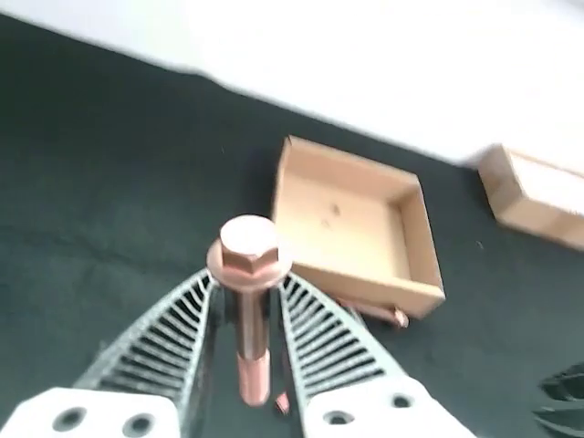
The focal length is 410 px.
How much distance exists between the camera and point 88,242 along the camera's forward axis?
1.012 ft

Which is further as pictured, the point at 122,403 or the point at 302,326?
the point at 302,326

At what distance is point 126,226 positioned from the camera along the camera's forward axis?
32.8 centimetres

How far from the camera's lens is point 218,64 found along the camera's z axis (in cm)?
50.0

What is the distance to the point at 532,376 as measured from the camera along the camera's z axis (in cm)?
38.2

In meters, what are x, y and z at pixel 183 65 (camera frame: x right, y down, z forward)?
(-0.119, -0.178, 0.502)

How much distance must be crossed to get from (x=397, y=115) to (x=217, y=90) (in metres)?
0.228

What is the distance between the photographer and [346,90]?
513 mm

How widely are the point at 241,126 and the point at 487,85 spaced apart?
29.7cm

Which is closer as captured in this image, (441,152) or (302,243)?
(302,243)

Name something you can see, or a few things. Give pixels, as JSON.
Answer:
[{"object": "copper bolt", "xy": [245, 315]}]

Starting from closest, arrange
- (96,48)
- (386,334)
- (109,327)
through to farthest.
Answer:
(109,327)
(386,334)
(96,48)

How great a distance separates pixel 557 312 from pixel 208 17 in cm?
50.4

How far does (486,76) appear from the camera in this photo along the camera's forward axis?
0.487m

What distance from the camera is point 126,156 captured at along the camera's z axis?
37.5cm

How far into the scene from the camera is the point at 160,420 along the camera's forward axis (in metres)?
0.070

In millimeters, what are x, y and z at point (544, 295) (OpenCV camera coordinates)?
(293, 92, 466)

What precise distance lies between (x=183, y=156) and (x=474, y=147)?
38.8 centimetres
